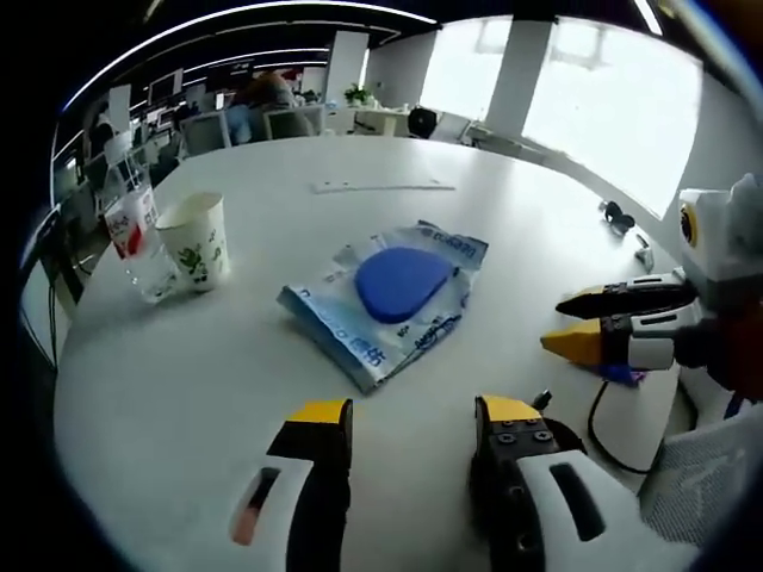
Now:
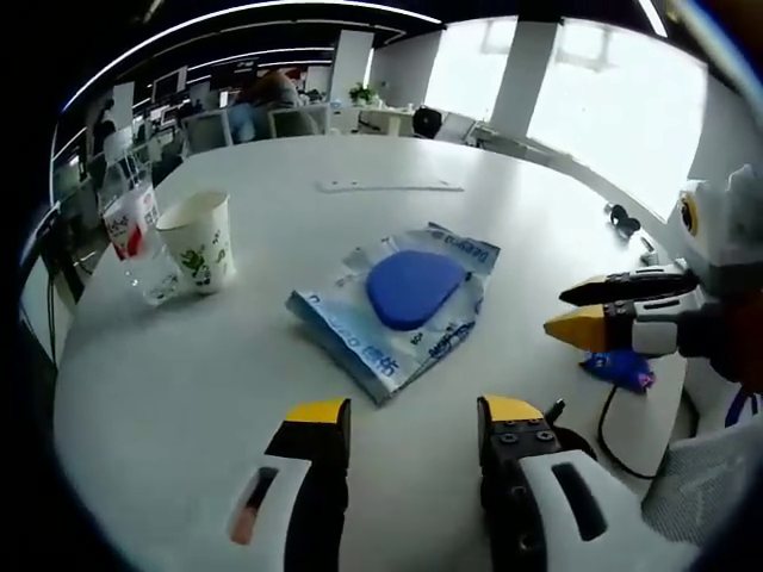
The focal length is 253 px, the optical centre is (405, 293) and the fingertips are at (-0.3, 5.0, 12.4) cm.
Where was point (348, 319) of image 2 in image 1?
[336, 313]
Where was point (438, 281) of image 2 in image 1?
[425, 277]
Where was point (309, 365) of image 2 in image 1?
[300, 358]
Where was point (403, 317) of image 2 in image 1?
[390, 311]
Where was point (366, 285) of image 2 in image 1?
[355, 281]
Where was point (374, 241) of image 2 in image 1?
[364, 238]
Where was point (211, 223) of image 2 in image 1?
[207, 223]
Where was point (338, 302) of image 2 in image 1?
[327, 297]
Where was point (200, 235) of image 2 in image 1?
[196, 234]
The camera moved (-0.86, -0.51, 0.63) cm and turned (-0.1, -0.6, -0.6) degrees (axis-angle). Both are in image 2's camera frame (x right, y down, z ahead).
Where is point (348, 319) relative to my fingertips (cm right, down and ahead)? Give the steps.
In image 1: (336, 313)
Lens distortion: small
Corrected for the turn = (336, 313) rotated by (0.1, 0.6, 0.6) degrees = (339, 312)
Parallax in x = 339 − 348 = -9 px, too small to triangulate
Depth ≈ 19.4 cm
Right of the camera = (x − centre x) × depth / focal length = (348 − 405) × 19.4 / 253 = -4.4 cm
Down from the camera = (y − centre y) × depth / focal length = (319 − 293) × 19.4 / 253 = 2.0 cm
Offset = (right, down, depth) − fingertips = (-4.4, 2.0, 19.4) − (-0.3, 5.0, 12.4) = (-4.1, -3.0, 7.0) cm
If I closed now, would that point be between the fingertips? no
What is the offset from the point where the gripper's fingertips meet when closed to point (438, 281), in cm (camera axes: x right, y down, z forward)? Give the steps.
In image 1: (425, 277)
Lens distortion: small
Corrected for the turn = (425, 277) rotated by (0.1, 0.6, 0.6) degrees = (428, 277)
Parallax in x = 428 − 438 = -10 px
Pixels from centre = 428 − 405 = 23 px
Depth = (focal length × move right − pixels from centre × move ahead) / parallax = (253 × (-0.86) − 23 × 0.63) / (-10) = (-217.58 − 14.49) / (-10) = -232.07 / (-10) = 23.2 cm
Right of the camera = (x − centre x) × depth / focal length = (438 − 405) × 23.2 / 253 = 3.0 cm
Down from the camera = (y − centre y) × depth / focal length = (281 − 293) × 23.2 / 253 = -1.1 cm
Offset = (right, down, depth) − fingertips = (3.0, -1.1, 23.2) − (-0.3, 5.0, 12.4) = (3.3, -6.1, 10.8) cm
If I closed now, would that point be between the fingertips? no
